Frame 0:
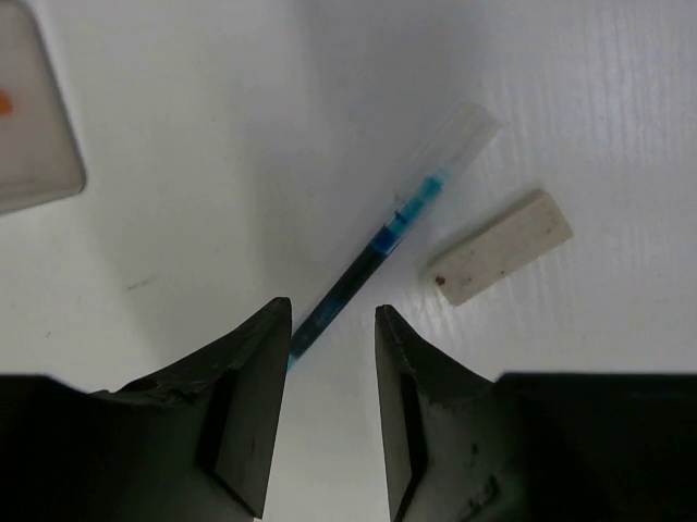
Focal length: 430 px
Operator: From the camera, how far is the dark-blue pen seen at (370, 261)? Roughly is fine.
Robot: About 18 centimetres.
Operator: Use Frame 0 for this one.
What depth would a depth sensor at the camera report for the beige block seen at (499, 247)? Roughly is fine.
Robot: That's 17 centimetres.
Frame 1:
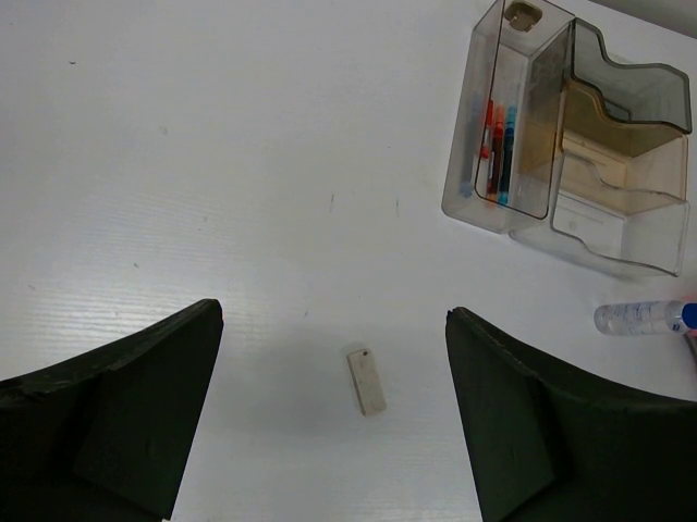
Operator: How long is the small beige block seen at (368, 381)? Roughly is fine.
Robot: That's around 6 centimetres.
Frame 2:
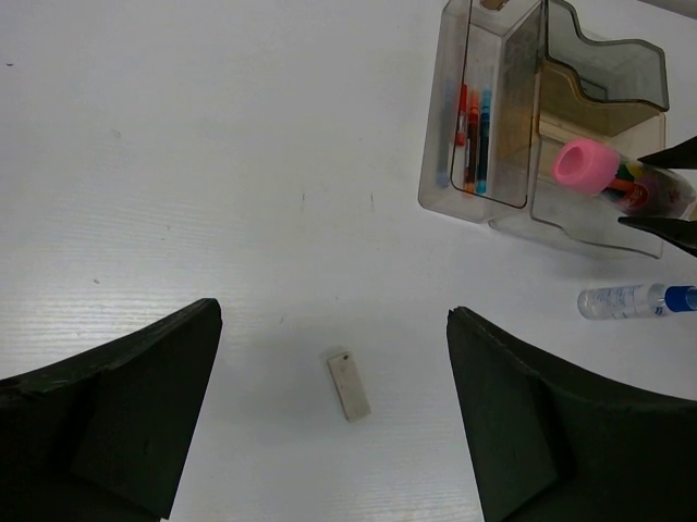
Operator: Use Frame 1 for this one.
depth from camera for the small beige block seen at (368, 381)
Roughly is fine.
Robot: The camera is 36 centimetres from the small beige block seen at (368, 381).
